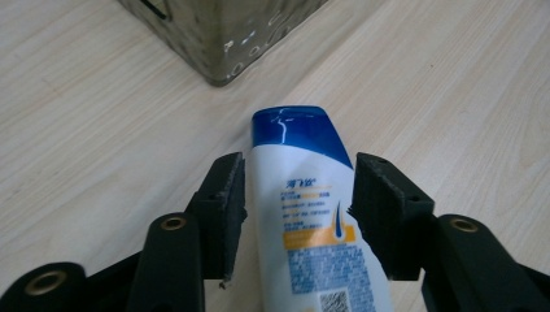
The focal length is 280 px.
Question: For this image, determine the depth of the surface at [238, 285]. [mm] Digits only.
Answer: 148

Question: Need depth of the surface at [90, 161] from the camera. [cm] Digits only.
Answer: 16.0

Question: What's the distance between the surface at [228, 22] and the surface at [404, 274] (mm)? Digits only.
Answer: 128

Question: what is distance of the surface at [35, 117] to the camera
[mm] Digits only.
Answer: 164

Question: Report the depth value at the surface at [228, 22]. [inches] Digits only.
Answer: 5.4

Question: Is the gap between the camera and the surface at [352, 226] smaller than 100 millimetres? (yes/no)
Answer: no

